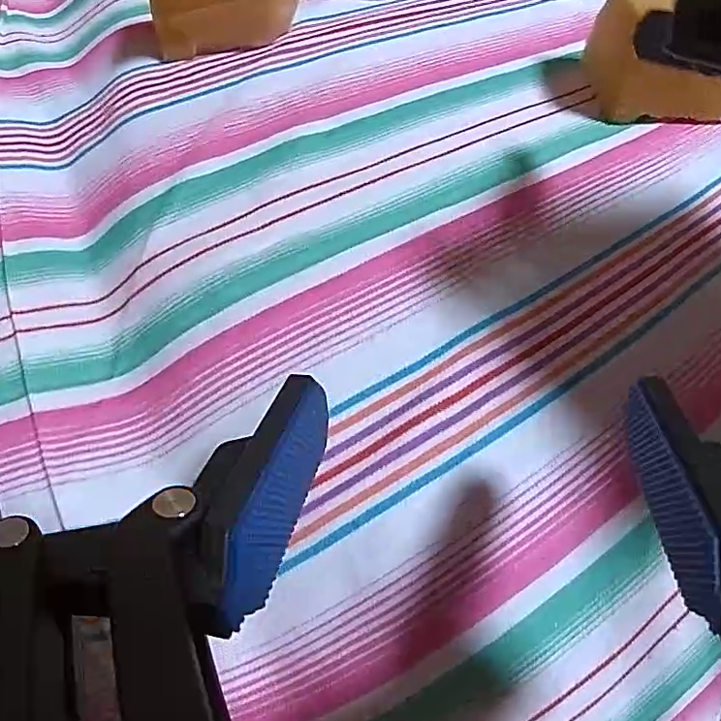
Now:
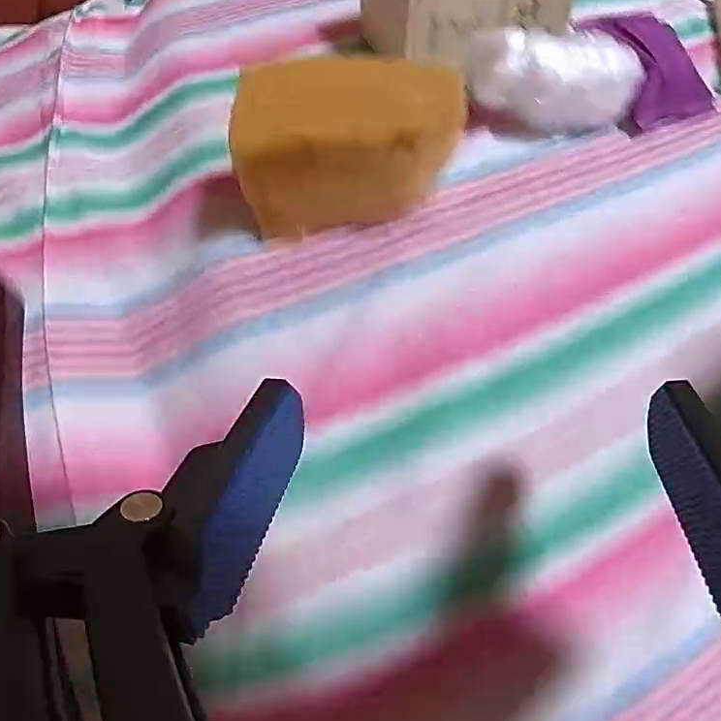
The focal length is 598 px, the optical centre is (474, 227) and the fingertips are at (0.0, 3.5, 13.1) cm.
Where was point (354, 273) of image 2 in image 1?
[229, 73]
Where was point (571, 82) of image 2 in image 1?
out of view
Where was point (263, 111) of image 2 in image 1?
out of view
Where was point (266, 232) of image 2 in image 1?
[167, 53]
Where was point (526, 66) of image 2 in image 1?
out of view
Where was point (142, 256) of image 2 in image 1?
[71, 84]
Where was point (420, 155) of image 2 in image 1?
out of view
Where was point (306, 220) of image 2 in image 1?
[197, 37]
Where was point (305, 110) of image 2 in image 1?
out of view
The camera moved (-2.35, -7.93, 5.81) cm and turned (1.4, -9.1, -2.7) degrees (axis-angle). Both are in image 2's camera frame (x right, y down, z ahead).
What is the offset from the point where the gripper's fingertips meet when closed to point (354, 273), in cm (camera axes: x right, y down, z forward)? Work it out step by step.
In image 1: (229, 73)
Lens distortion: too large to triangulate
Estimated depth ≈ 19.6 cm
Right of the camera = (x − centre x) × depth / focal length = (354 − 474) × 19.6 / 598 = -3.9 cm
Down from the camera = (y − centre y) × depth / focal length = (273 − 227) × 19.6 / 598 = 1.5 cm
Offset = (right, down, depth) − fingertips = (-3.9, 1.5, 19.6) − (0.0, 3.5, 13.1) = (-3.9, -2.0, 6.5) cm
If I closed now, would that point be between the fingertips? no
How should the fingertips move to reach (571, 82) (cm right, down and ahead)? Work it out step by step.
In image 1: out of view, so can't triangulate
Estimated depth ≈ 23.1 cm
Right of the camera ≈ 3.9 cm
Down from the camera ≈ -5.7 cm
Offset = (right, down, depth) − fingertips = (3.9, -5.7, 23.1) − (0.0, 3.5, 13.1) = (3.9, -9.2, 10.0) cm
If I closed now, would that point be between the fingertips? no
